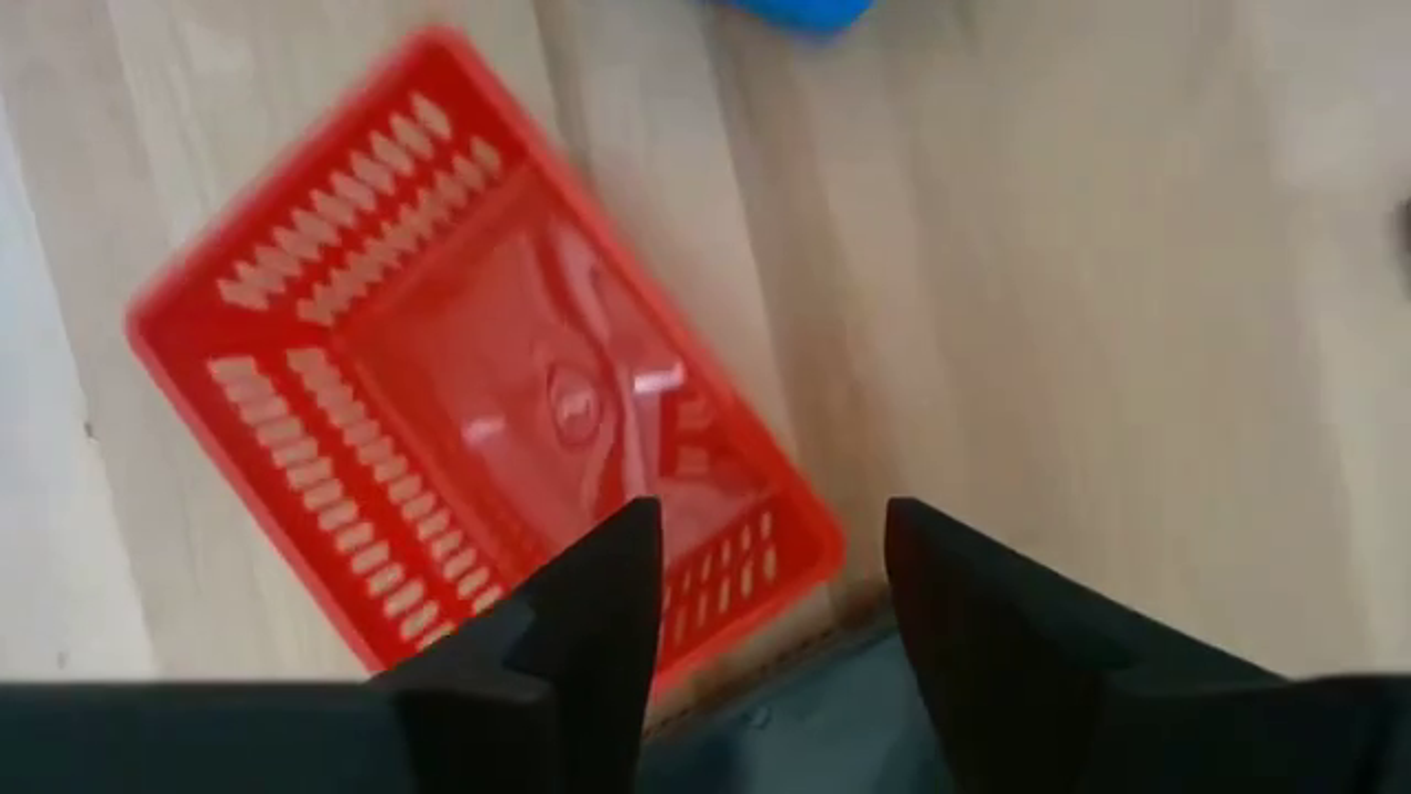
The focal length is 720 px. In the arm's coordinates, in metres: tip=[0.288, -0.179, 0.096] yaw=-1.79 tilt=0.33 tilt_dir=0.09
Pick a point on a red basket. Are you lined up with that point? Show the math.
Red basket: pixel (437, 376)
Going straight down, the gripper lands at: (783, 456)
Offset right in the image ~ -0.107 m
Offset up in the image ~ 0.024 m
Image right, in the arm's axes = (cos(yaw), sin(yaw)) = (cos(-1.79), sin(-1.79)) = (-0.217, -0.976)
Image up, in the arm's axes = (-sin(yaw), cos(yaw)) = (0.976, -0.217)
Move = offset right * image right + offset up * image up = -0.107 * (-0.217, -0.976) + 0.024 * (0.976, -0.217) = (0.047, 0.099) m
Target = tip + move = (0.288, -0.179) + (0.047, 0.099) = (0.335, -0.080) m
Distance to move = sqrt(0.047**2 + 0.099**2) = 0.110 m
Lined up (within 0.02 m)? 0.110 >= 0.02, so no
